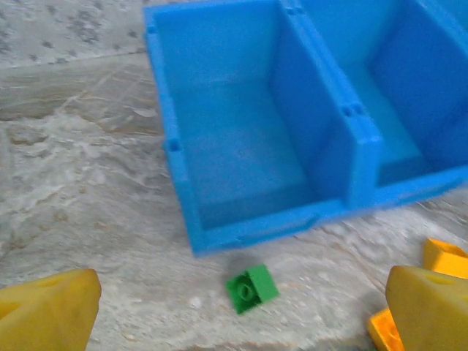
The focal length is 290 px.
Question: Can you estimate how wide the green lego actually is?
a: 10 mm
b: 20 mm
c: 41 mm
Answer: c: 41 mm

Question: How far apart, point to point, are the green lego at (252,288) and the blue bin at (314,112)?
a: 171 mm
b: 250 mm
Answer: a: 171 mm

